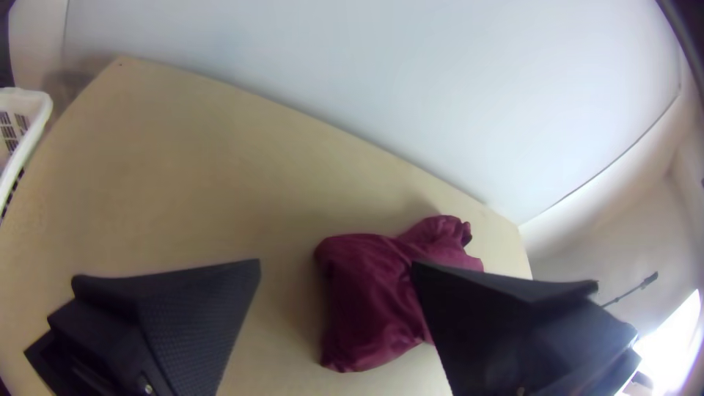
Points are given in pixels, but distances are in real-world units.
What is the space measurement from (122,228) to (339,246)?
0.24 m

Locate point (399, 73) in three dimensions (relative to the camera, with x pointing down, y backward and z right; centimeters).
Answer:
(-25.3, -43.9, 12.7)

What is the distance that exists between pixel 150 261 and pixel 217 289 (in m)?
0.19

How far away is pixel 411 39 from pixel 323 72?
0.18 metres

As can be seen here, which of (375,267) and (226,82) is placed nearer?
(375,267)

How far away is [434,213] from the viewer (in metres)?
0.47

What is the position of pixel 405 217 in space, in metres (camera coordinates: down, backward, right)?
(0.025, -0.421, 0.123)

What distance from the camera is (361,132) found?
0.57m

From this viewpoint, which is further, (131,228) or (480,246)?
(480,246)

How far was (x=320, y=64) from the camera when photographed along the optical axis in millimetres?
426

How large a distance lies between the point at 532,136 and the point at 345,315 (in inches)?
27.29

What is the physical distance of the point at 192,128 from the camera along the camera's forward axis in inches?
11.49

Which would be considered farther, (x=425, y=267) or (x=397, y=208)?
(x=397, y=208)

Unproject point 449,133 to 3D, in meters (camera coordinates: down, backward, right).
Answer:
(-0.172, -0.562, 0.283)

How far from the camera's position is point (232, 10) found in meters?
0.32

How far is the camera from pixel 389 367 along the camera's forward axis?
0.27 m

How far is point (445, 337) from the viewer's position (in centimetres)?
7.2

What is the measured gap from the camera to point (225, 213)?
0.27 meters

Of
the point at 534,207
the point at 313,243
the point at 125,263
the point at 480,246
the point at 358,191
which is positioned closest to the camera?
the point at 125,263

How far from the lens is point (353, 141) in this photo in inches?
17.77

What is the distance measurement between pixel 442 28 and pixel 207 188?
1.511 feet

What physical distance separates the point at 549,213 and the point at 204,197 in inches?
53.34

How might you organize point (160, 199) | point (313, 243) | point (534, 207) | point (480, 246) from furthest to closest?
point (534, 207) > point (480, 246) > point (313, 243) > point (160, 199)
